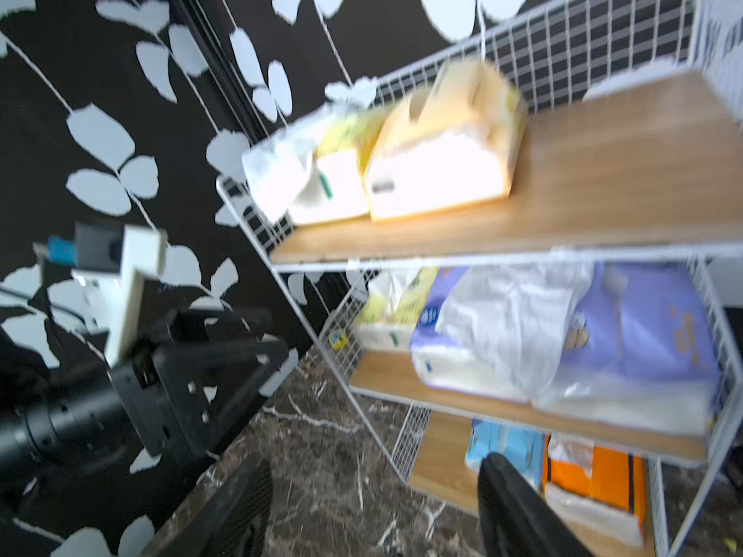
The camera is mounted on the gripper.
Relative to where the gripper currently aims, the pale yellow tissue pack at (444, 153) lies 0.041 m right and 0.071 m up.
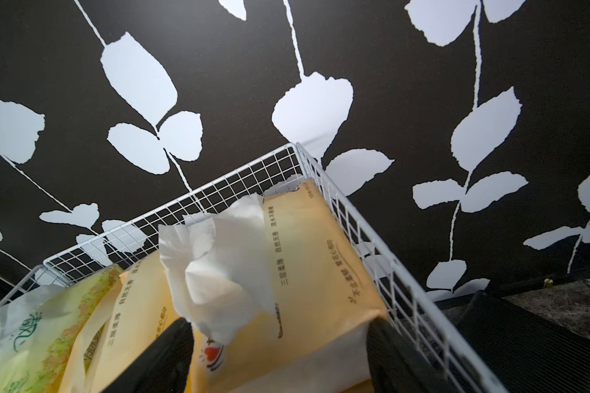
Relative to where the gripper currently aims, the pale yellow tissue pack at (30, 363) lies 0.156 m left and 0.061 m down.
